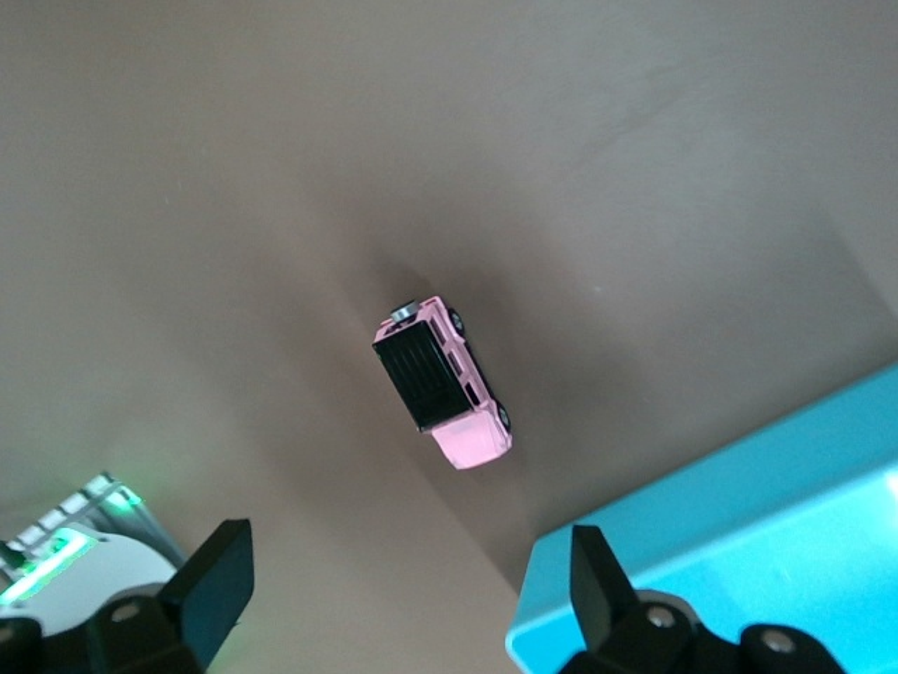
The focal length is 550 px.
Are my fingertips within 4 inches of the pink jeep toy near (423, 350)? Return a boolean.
false
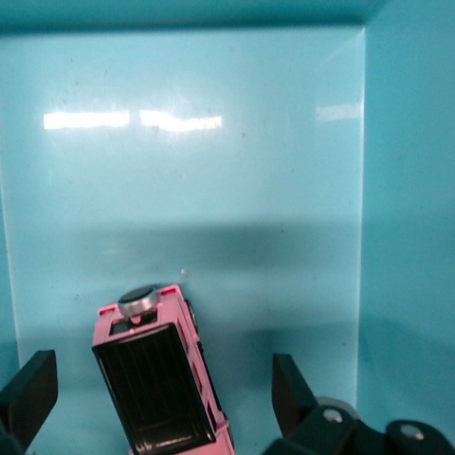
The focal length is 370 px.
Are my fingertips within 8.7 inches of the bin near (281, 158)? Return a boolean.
true
